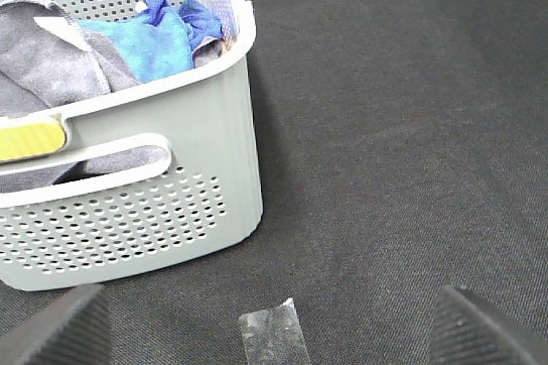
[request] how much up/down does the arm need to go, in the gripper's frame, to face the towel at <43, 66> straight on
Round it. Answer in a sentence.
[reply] The towel at <43, 66> is 2 cm up.
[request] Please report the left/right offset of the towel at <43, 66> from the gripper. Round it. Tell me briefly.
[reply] 18 cm left, approximately.
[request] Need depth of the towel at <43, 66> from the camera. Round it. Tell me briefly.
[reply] 41 cm from the camera.
